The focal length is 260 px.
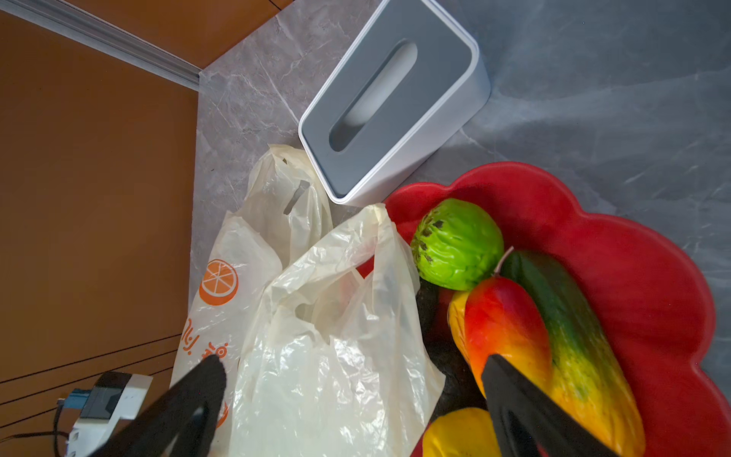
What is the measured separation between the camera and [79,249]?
515mm

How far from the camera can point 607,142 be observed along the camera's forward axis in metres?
0.193

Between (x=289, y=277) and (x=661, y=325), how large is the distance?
0.246m

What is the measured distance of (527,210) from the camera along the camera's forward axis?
198mm

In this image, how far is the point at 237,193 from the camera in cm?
50.1

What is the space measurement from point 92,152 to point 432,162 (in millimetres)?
680

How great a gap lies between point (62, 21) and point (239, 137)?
38.5 cm

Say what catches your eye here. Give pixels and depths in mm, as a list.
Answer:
- dark fruit (446,356): 210 mm

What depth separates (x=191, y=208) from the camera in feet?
2.214

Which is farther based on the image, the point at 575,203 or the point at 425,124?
the point at 425,124

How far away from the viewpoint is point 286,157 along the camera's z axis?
347 mm

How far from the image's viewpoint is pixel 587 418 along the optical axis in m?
0.151

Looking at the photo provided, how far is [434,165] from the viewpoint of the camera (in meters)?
0.271

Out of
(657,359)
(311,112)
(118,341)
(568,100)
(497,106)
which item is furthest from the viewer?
(118,341)

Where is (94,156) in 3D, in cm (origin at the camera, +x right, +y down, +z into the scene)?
(-54.3, -12.6, 53.1)

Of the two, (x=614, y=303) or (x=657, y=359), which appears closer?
(x=657, y=359)

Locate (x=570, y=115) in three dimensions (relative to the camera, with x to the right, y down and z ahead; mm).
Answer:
(173, -80, 207)

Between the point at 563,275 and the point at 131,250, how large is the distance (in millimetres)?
767
